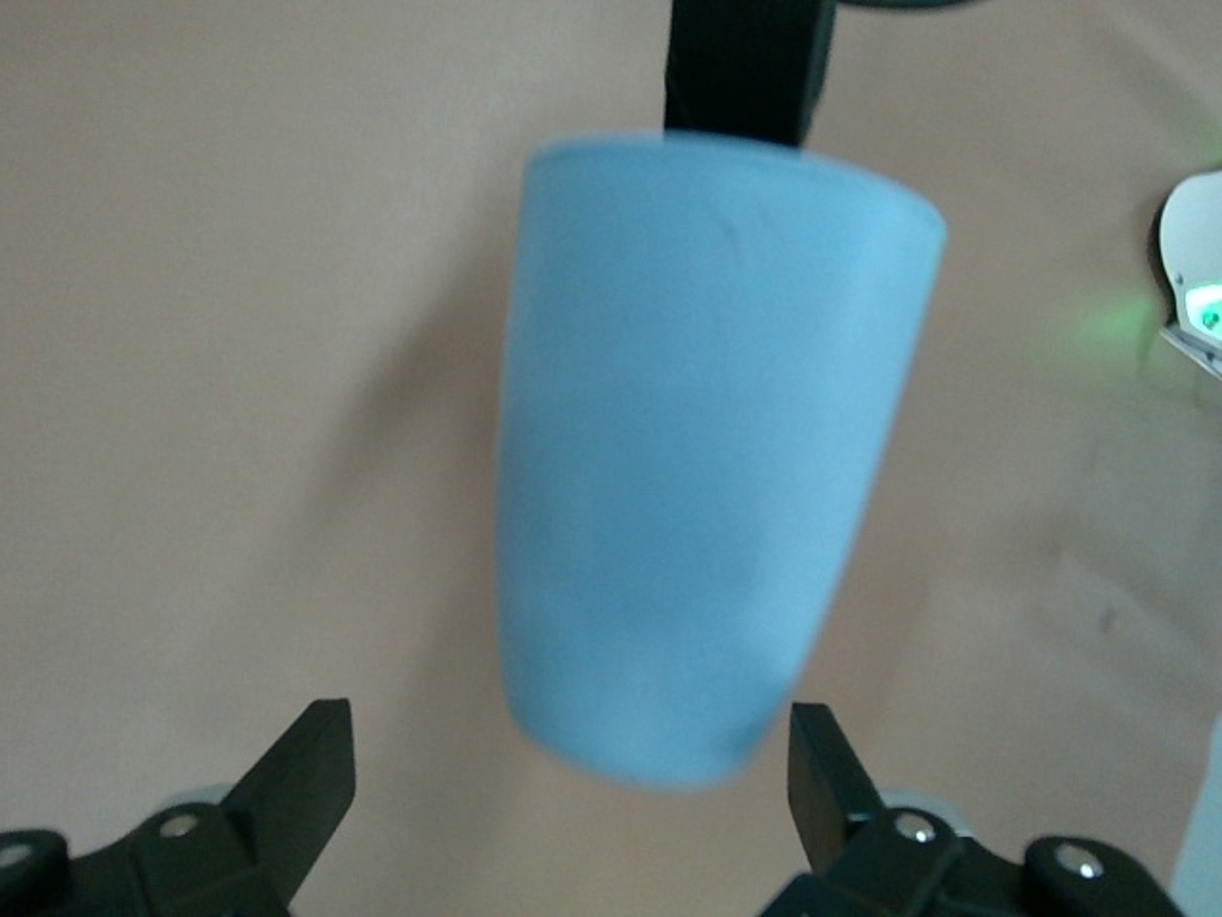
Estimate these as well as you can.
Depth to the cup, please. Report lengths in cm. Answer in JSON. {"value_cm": 19.6}
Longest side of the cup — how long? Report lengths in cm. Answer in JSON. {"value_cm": 18.3}
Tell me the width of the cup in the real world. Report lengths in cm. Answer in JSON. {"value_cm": 11.3}
